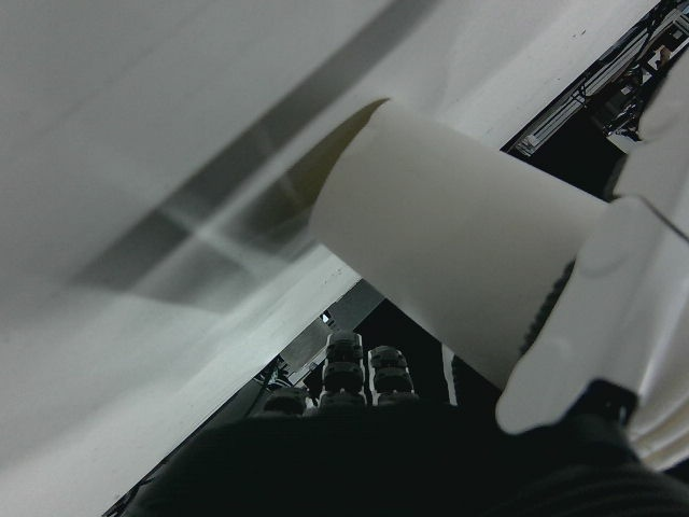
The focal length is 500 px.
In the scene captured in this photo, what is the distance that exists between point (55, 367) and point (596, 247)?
0.132 m

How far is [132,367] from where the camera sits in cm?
18.1

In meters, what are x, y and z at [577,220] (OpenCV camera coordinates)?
(0.055, -0.010, 0.120)

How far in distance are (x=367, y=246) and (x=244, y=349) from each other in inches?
7.96

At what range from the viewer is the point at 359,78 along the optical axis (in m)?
0.131

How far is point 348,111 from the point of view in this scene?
143mm

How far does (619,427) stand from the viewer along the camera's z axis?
7.3 centimetres

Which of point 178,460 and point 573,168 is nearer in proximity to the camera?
point 178,460

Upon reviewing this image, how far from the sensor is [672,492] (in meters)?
0.067

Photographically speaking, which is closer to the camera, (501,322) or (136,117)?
(136,117)

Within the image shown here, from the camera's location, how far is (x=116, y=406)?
0.204 meters

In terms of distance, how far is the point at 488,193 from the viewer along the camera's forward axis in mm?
125

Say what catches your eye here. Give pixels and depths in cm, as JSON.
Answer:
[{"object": "cream cup", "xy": [452, 268], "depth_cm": 12.4}]

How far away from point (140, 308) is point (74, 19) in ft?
0.321

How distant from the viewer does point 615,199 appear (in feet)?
0.277

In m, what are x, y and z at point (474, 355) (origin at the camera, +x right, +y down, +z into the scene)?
(0.033, 0.024, 0.128)

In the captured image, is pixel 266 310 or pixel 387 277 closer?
pixel 387 277

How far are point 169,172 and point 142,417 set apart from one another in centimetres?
19.5
